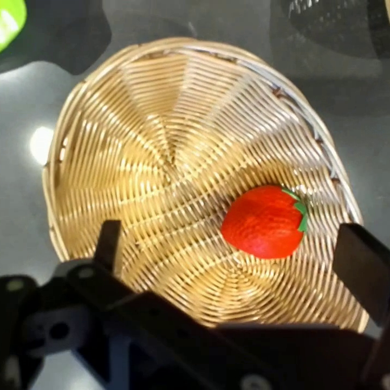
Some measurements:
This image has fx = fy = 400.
More than 2cm wide: is that true of the strawberry near (264, 222)? Answer yes or no.
Yes
How far away does the strawberry near (264, 222) sit from the point where this was shot, in cm? Tell me briefly.
Estimated at 22.9cm.
